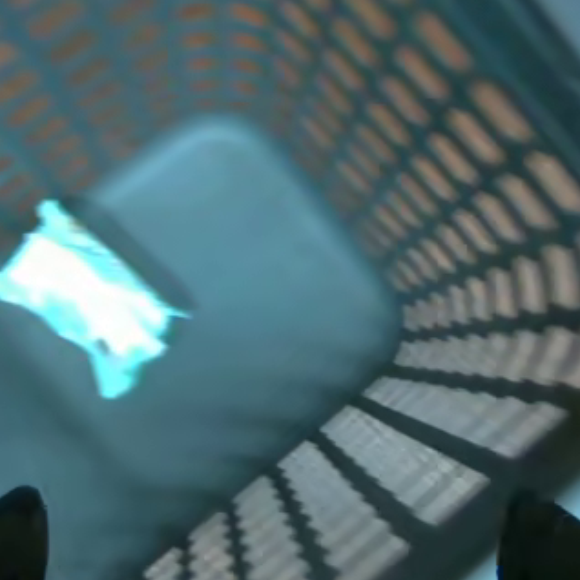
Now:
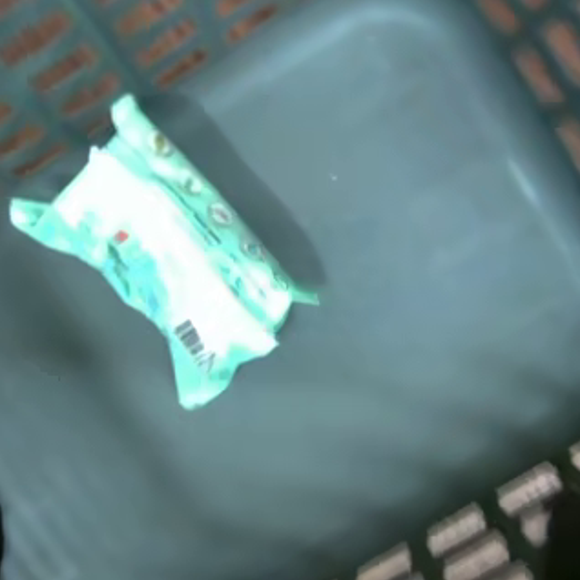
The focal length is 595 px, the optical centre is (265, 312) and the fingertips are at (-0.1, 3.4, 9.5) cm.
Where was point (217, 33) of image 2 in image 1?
[105, 157]
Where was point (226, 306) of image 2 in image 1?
[125, 323]
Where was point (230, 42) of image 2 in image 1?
[113, 162]
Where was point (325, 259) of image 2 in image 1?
[193, 291]
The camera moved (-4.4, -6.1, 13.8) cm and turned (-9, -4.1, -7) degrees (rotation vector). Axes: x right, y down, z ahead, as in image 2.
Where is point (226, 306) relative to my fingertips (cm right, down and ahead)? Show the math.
Match in image 1: (125, 323)
Lens distortion: small
Corrected for the turn = (125, 323) rotated by (9, 4.1, 7) degrees = (173, 215)
Shift in y = 215 − 306 = -91 px
Pixels from centre = 215 − 312 = -97 px
Depth = (focal length × move down − pixels from centre × move ahead) / shift = (595 × (-6.1) − (-97) × 13.8) / (-91) = (-3629.5 − (-1338.6)) / (-91) = -2290.9 / (-91) = 25.2 cm
Right of the camera = (x − centre x) × depth / focal length = (226 − 265) × 25.2 / 595 = -1.7 cm
Down from the camera = (y − centre y) × depth / focal length = (306 − 312) × 25.2 / 595 = -0.3 cm
From the fingertips = (right, down, depth) − fingertips = (-1.7, -0.3, 25.2) − (-0.1, 3.4, 9.5) = (-1.6, -3.7, 15.7) cm
If I closed now, would that point be between the fingertips? no
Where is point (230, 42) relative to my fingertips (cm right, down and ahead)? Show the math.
Match in image 1: (113, 162)
Lens distortion: small
Corrected for the turn = (113, 162) rotated by (9, 4.1, 7) degrees = (176, 45)
Shift in x = 176 − 230 = -54 px
Pixels from centre = 176 − 265 = -89 px
Depth = (focal length × move right − pixels from centre × move ahead) / shift = (595 × (-4.4) − (-89) × 13.8) / (-54) = (-2618 − (-1228.2)) / (-54) = -1389.8 / (-54) = 25.7 cm
Right of the camera = (x − centre x) × depth / focal length = (230 − 265) × 25.7 / 595 = -1.5 cm
Down from the camera = (y − centre y) × depth / focal length = (42 − 312) × 25.7 / 595 = -11.7 cm
From the fingertips = (right, down, depth) − fingertips = (-1.5, -11.7, 25.7) − (-0.1, 3.4, 9.5) = (-1.4, -15.1, 16.2) cm
If I closed now, would that point be between the fingertips? no
